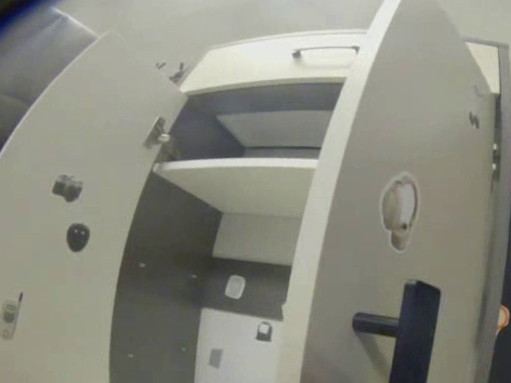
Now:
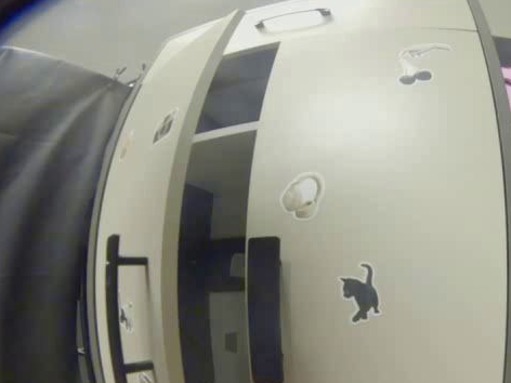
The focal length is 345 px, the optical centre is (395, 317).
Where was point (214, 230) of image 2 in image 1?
[216, 249]
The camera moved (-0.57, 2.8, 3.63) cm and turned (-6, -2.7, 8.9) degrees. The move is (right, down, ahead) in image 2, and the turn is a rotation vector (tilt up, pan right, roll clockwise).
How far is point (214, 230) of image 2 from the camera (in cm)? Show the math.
In image 1: (216, 249)
Lens distortion: too large to triangulate
Depth by eye ≈ 60.9 cm
